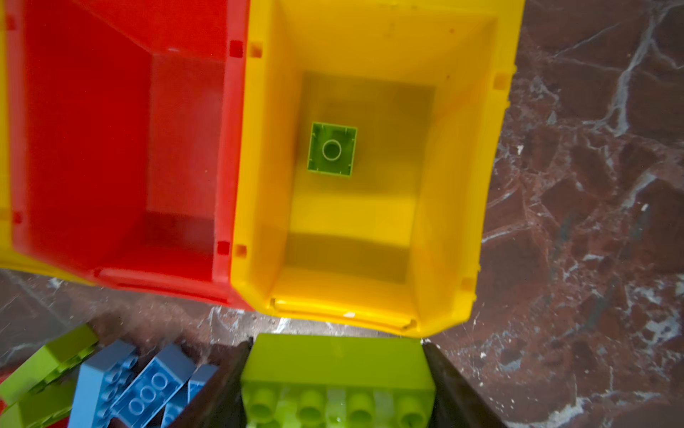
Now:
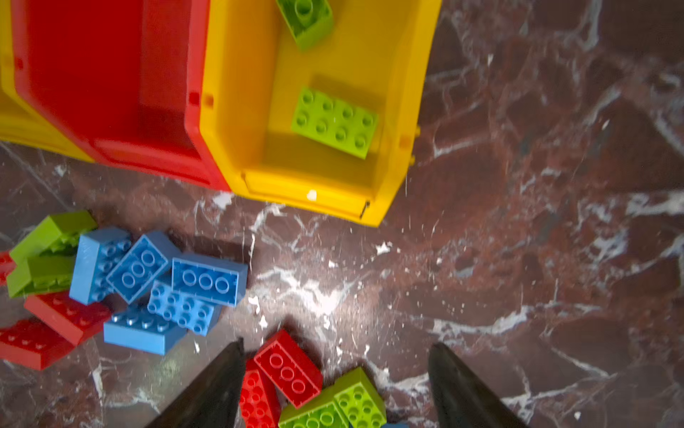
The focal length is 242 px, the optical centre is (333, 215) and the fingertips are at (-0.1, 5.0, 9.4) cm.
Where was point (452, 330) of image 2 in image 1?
out of view
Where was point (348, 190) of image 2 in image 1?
[390, 309]
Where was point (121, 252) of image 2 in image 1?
[126, 371]
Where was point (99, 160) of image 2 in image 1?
[104, 285]
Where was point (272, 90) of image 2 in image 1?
[293, 193]
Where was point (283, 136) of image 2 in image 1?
[306, 237]
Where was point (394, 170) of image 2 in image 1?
[457, 310]
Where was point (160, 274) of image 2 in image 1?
[173, 396]
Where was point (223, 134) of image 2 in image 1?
[254, 276]
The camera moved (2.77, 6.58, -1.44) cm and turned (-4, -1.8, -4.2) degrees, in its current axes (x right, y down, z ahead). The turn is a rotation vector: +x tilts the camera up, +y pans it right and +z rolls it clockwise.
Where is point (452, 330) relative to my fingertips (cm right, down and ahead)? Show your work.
Match in image 1: out of view, so can't triangulate
Depth by eye ~ 23.1 cm
Right of the camera ~ 11.5 cm
Down from the camera ~ 10.2 cm
From the fingertips = (right, down, depth) - fingertips = (11.5, 10.2, 23.1) - (-0.1, 5.0, 9.4) = (11.6, 5.2, 13.7) cm
Between the fingers? no
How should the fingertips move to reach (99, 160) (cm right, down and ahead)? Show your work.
Match in image 1: (104, 285)
Lens distortion: small, but non-square pixels can throw off triangulation
Depth by eye ~ 19.8 cm
Right of the camera ~ -19.1 cm
Down from the camera ~ -4.3 cm
From the fingertips = (right, down, depth) - fingertips = (-19.1, -4.3, 19.8) - (-0.1, 5.0, 9.4) = (-19.0, -9.3, 10.4) cm
Between the fingers? no
